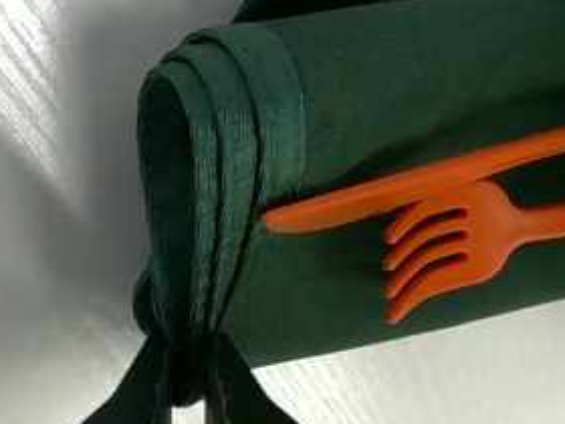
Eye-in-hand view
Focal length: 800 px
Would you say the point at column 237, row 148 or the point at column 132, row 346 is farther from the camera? point at column 132, row 346
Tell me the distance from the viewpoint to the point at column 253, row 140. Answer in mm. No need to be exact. 125
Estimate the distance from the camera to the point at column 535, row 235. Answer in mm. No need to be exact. 168
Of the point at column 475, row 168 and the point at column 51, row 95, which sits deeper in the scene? point at column 475, row 168
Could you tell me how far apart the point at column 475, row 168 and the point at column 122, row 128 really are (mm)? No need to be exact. 65
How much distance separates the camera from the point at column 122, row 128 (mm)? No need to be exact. 136
